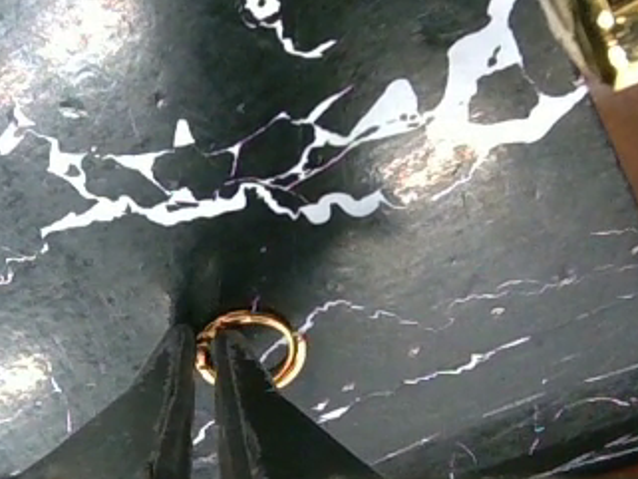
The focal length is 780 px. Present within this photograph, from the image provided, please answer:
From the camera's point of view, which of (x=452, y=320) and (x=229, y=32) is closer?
(x=229, y=32)

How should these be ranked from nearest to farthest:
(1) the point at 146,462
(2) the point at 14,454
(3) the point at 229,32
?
(1) the point at 146,462, (3) the point at 229,32, (2) the point at 14,454

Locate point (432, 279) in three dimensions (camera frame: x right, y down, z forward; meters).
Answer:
(0.020, 0.007, 0.144)

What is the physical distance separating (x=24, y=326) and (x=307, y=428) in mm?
75

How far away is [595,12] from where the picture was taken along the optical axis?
61 millimetres

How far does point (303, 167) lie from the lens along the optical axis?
0.13 metres

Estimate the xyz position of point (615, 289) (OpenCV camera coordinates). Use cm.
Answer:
(5.2, 0.9, 14.7)

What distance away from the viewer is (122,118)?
12.4cm

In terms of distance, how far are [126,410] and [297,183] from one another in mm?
50

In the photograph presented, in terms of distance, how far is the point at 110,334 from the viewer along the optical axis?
14.8cm

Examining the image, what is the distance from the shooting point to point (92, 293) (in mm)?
142

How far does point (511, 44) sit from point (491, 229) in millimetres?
33

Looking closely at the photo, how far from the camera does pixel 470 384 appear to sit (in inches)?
6.22

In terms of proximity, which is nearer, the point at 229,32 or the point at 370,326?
the point at 229,32

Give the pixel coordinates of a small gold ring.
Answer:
(255, 350)

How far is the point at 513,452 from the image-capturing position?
0.554 ft

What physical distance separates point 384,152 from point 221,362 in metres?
0.04

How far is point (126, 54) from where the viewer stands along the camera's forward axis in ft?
0.39
